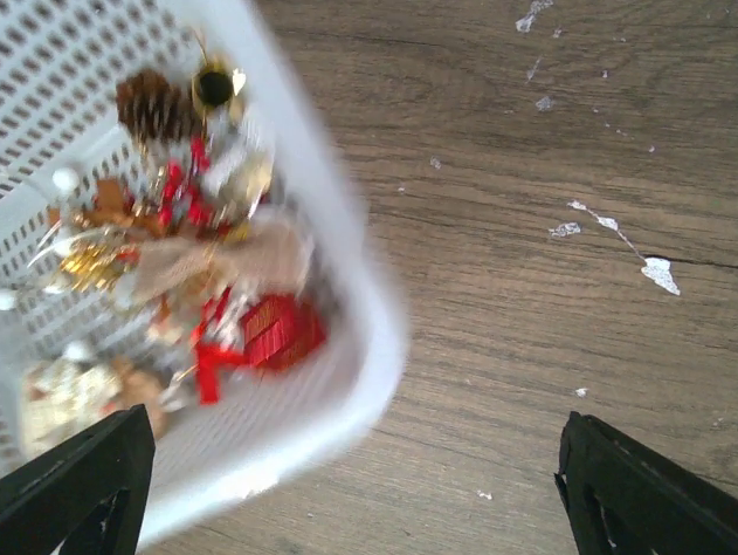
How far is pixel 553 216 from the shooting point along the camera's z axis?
0.787 feet

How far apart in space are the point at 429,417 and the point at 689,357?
135 mm

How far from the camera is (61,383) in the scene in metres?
0.304

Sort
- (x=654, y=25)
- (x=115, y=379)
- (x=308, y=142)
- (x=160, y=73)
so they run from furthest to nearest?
(x=115, y=379) → (x=160, y=73) → (x=654, y=25) → (x=308, y=142)

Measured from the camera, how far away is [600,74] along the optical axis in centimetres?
23.2

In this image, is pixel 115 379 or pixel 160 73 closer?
pixel 160 73

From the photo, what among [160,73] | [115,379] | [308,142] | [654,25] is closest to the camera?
[308,142]

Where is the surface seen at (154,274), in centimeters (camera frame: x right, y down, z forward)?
(-12.4, -0.2, 26.2)

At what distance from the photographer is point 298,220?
9.52 inches

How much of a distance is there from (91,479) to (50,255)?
0.301 m

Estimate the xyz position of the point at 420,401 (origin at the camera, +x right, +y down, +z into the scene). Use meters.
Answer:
(0.030, 0.071, 0.261)

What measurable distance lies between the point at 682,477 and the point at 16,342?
0.399 metres

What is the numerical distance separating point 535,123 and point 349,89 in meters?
0.107

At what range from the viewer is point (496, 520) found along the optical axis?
252mm

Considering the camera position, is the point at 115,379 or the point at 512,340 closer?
the point at 512,340

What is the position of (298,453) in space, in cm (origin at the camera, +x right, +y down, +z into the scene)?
(-2.5, 6.4, 16.4)

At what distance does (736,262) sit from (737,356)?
0.045m

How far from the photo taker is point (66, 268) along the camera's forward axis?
0.299 meters

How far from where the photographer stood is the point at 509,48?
24.3 centimetres

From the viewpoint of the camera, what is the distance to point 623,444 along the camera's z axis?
8.0 centimetres

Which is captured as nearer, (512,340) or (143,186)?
(512,340)

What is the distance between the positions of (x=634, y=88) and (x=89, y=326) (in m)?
0.359

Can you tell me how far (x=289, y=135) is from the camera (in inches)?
6.30
